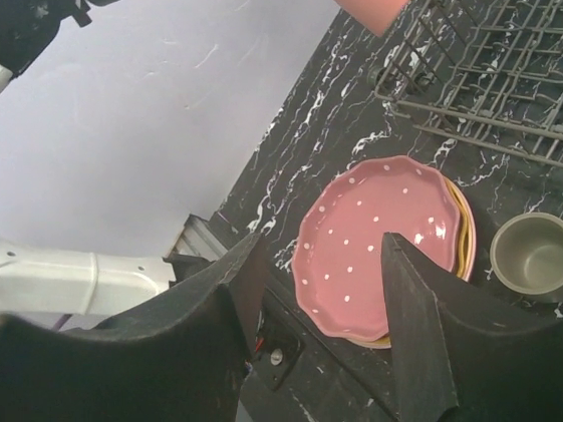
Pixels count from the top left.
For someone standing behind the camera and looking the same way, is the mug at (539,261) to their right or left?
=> Right
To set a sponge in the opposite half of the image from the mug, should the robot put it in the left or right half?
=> Left
